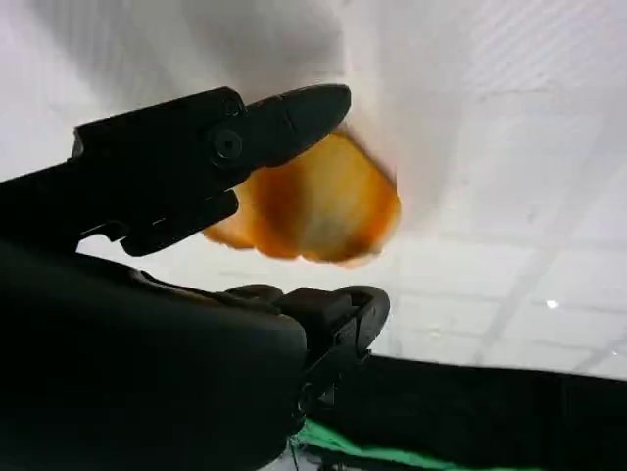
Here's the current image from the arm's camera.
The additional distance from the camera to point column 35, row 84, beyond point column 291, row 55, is 4.6 cm.
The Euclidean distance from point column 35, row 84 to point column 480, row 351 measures 41.1 cm.
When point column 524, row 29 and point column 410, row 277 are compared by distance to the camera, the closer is point column 524, row 29.
